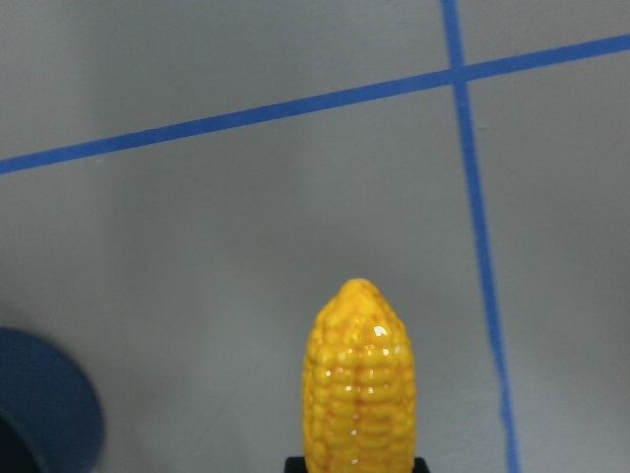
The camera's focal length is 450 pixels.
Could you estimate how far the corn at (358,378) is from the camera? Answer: About 13.1 cm.
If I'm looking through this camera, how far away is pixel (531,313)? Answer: That's 33.7 cm.
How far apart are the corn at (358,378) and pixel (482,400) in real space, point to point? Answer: 26.4 cm
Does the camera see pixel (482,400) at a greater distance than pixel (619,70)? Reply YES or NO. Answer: YES
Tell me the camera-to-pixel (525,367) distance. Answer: 34.5 cm or so.
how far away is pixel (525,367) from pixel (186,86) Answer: About 32.3 cm.
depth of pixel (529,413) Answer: Approximately 35.2 cm.
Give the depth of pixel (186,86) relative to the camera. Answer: Close to 31.6 cm.
